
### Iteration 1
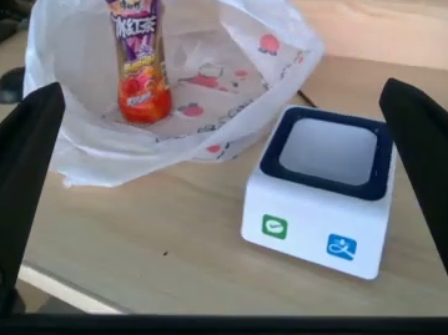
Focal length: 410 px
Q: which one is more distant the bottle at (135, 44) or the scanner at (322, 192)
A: bottle

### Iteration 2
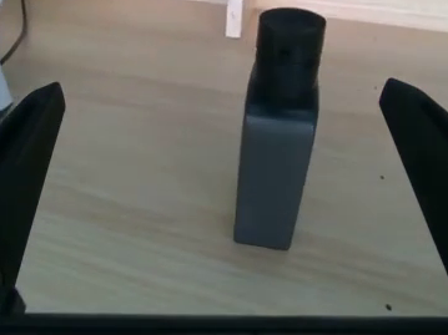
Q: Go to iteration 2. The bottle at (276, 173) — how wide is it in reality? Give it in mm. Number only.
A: 34
